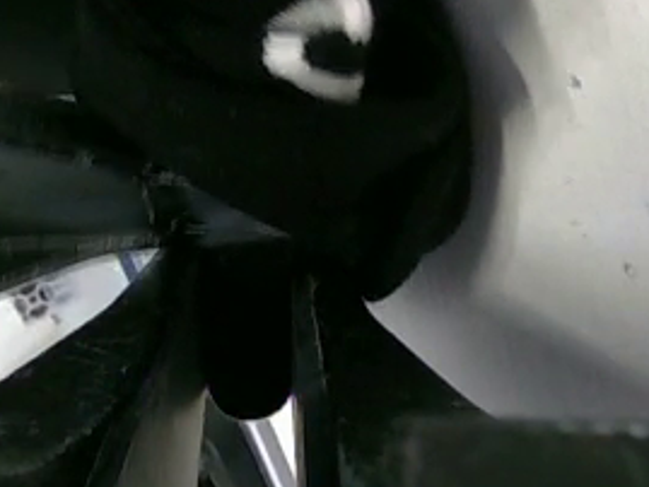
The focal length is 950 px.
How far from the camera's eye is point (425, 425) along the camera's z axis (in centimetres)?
3.5

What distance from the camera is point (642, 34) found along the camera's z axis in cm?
7.6

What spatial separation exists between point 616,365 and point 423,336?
0.148 feet

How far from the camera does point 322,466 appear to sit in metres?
0.042

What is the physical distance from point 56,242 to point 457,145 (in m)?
0.053

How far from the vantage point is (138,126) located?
0.314ft

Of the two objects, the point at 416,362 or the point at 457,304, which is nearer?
the point at 416,362

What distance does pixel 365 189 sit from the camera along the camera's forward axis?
0.332ft

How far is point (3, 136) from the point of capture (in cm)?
9.6

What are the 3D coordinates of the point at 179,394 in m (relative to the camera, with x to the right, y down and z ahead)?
(-0.016, 0.016, 0.105)

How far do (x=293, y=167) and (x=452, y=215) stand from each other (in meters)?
0.024

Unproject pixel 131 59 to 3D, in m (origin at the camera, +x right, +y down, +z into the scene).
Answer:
(-0.019, -0.018, 0.091)

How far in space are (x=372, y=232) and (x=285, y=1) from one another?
0.107 feet

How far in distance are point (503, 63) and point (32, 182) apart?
0.053 m

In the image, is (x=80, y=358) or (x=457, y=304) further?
(x=457, y=304)

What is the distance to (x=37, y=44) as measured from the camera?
10.7 centimetres

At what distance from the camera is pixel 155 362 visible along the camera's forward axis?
0.307ft

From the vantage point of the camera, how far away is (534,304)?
11.3 centimetres

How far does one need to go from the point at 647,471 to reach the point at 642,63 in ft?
0.167

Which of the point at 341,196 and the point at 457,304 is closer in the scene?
the point at 341,196

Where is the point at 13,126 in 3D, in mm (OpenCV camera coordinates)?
(-32, -12, 96)
